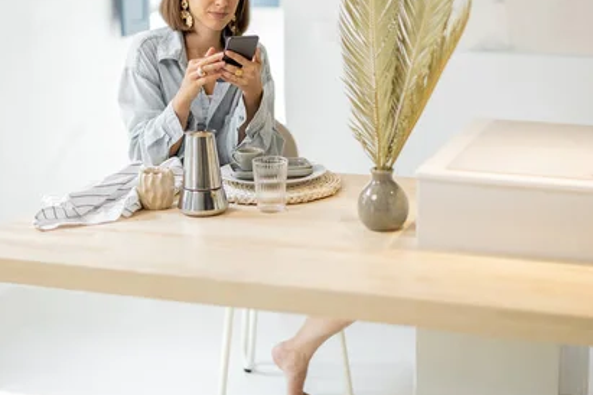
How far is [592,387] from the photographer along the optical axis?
3.63 metres

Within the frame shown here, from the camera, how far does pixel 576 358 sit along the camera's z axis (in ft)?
8.36

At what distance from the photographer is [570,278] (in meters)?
2.09

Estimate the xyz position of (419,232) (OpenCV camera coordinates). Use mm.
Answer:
(241, 69, 2284)

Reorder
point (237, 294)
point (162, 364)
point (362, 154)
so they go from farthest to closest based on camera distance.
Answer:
point (362, 154) > point (162, 364) > point (237, 294)

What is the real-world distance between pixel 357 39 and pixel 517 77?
2256mm

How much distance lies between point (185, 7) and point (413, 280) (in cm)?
150

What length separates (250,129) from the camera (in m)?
3.23

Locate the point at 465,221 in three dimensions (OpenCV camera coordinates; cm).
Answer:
(33, 5, 224)

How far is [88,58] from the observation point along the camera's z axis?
5.56 metres

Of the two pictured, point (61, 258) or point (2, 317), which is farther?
point (2, 317)

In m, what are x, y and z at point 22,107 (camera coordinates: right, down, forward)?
(-1.16, -0.38, 4.92)

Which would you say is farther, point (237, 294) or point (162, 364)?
point (162, 364)

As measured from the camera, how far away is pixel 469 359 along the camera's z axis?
2363 millimetres

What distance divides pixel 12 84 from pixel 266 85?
1.84 metres

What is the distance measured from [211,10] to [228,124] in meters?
0.34

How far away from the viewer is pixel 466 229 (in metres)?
2.25

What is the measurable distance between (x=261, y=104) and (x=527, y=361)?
1206mm

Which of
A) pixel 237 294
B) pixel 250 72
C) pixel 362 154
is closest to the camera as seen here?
pixel 237 294

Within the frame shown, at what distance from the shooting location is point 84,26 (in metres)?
5.47

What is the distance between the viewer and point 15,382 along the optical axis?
377 centimetres

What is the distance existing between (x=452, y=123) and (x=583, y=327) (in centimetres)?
268

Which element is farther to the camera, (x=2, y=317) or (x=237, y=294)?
(x=2, y=317)
